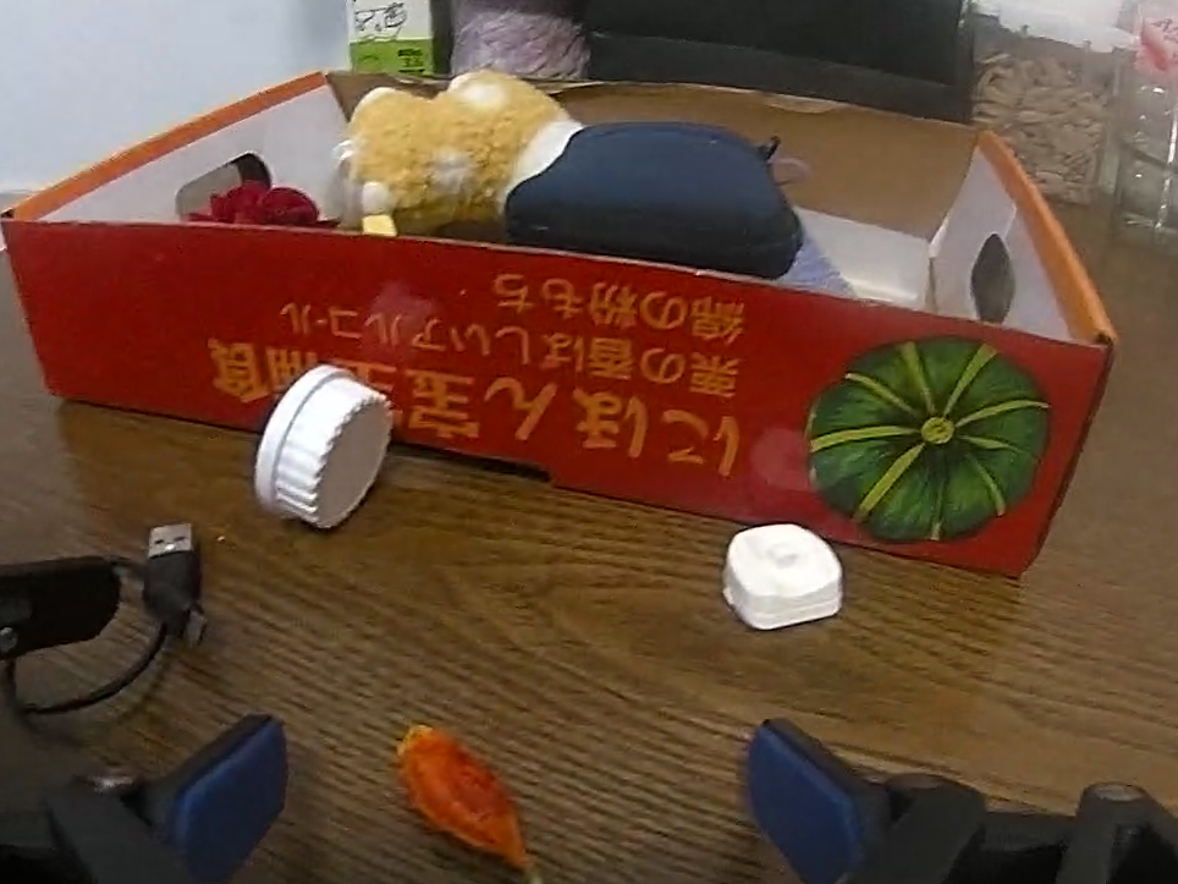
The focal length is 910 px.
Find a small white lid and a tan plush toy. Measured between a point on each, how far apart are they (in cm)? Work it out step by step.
Small white lid: pixel (326, 435), depth: about 21.7 cm
Tan plush toy: pixel (442, 160), depth: about 33.9 cm
Gap across the image: about 12.1 cm
Depth gap = 33.9 - 21.7 = 12.2 cm
Straight-line distance = sqrt(gap across the image^2 + depth gap^2) = sqrt(12.1^2 + 12.2^2) = 17.2 cm
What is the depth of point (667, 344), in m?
0.209
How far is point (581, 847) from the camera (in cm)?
16.5
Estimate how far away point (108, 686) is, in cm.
19.3
